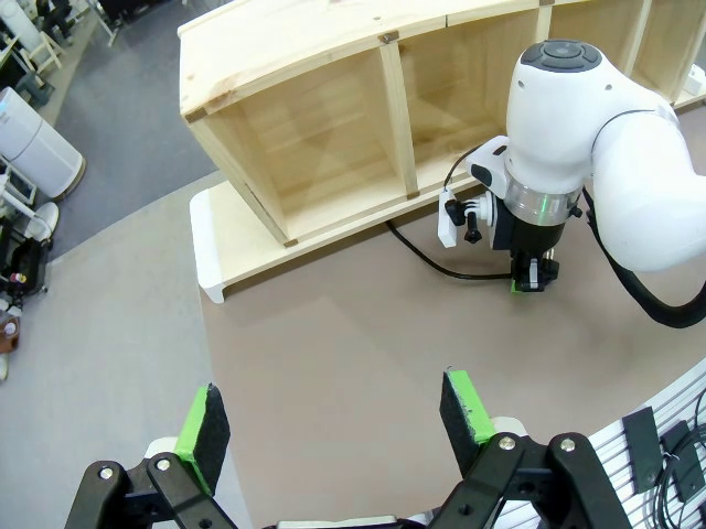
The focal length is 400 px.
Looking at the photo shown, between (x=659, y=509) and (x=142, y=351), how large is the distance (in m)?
1.767

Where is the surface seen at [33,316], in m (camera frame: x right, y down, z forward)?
(-1.845, 0.269, 1.778)

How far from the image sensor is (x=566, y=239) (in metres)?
0.557

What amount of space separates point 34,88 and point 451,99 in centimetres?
415.8

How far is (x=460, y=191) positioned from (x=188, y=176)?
1702 mm

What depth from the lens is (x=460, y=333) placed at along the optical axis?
0.538 metres

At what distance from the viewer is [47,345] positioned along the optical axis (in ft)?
5.475

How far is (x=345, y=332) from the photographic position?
1.888 ft

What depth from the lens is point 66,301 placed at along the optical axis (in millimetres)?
1753

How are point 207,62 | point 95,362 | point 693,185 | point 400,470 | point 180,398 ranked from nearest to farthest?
point 693,185 < point 207,62 < point 400,470 < point 180,398 < point 95,362

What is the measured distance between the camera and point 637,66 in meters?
0.579

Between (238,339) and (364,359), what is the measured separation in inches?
8.00

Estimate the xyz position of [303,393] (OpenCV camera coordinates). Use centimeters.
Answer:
(-7.0, 17.7, 55.1)

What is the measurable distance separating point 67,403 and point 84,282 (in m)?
0.640

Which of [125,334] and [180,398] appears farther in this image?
[125,334]

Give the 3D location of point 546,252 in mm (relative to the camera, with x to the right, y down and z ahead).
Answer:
(243, -22, 462)

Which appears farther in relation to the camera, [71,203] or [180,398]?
[71,203]

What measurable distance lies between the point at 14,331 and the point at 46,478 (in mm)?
894

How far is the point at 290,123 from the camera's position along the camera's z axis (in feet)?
2.019

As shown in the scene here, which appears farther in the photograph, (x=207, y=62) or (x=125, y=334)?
(x=125, y=334)

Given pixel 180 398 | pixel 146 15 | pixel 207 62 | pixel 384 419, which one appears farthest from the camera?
pixel 146 15

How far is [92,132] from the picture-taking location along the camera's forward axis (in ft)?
7.714

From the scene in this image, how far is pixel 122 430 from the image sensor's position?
4.573 ft
